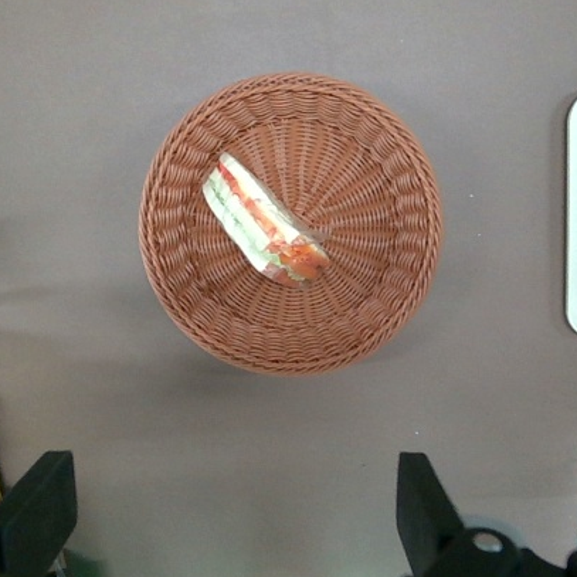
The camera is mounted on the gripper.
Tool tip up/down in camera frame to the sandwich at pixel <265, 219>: up
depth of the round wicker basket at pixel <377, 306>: 57 cm
